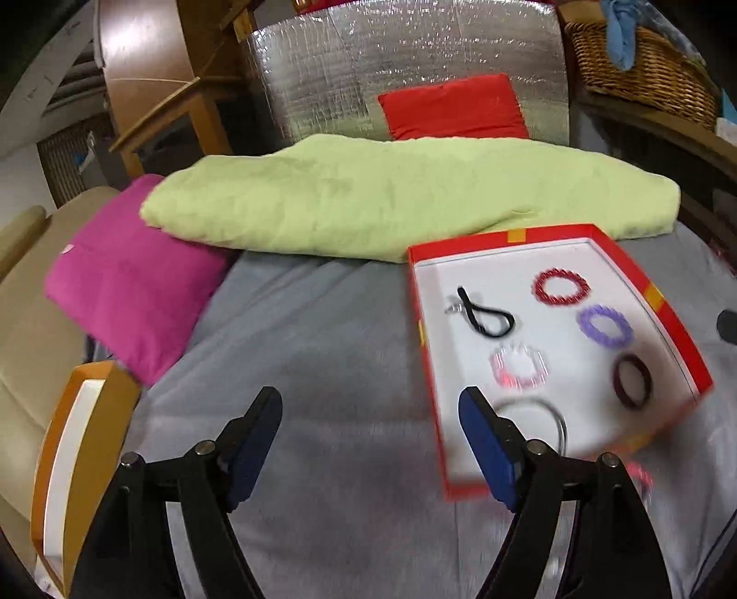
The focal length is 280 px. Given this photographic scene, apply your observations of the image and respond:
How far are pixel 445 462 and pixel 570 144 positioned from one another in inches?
42.13

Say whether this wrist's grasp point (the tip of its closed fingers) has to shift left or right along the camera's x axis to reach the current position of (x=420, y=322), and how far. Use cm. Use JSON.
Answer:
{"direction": "right", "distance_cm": 4.2}

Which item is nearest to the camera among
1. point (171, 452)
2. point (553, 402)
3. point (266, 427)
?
point (266, 427)

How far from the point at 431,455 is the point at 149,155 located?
3.467ft

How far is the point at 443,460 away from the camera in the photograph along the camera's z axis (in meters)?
0.16

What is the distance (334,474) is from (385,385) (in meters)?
0.08

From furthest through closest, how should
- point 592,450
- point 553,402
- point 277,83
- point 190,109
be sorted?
point 277,83 → point 190,109 → point 553,402 → point 592,450

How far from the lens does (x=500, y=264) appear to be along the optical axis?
29.2 cm

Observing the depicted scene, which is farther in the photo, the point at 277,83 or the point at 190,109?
the point at 277,83

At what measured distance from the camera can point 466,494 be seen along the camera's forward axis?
0.13m

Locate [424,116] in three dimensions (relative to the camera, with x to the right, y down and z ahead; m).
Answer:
(0.159, -0.562, 0.640)

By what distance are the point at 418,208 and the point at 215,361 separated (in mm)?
294

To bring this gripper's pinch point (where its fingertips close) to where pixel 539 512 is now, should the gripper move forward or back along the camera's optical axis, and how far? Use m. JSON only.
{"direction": "back", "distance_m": 0.085}

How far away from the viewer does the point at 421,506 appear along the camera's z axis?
5.93 inches

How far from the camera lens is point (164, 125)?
51.9 centimetres

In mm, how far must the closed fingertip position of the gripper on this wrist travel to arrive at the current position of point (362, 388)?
102

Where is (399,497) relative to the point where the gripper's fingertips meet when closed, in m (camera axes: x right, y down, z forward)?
(0.021, 0.086, 0.028)

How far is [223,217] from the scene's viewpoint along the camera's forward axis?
30.8 centimetres

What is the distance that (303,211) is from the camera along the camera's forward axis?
310 millimetres

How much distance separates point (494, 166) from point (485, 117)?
45.7 cm

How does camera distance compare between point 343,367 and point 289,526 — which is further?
point 343,367

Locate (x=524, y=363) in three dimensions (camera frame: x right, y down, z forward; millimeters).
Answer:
(126, 38, 200)

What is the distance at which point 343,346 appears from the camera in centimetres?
26.7

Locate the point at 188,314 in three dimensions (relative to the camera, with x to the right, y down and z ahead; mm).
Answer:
(-254, -3, 343)

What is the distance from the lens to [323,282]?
1.132 feet

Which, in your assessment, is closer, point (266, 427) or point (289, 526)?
point (266, 427)

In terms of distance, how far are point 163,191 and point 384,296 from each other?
0.36 m
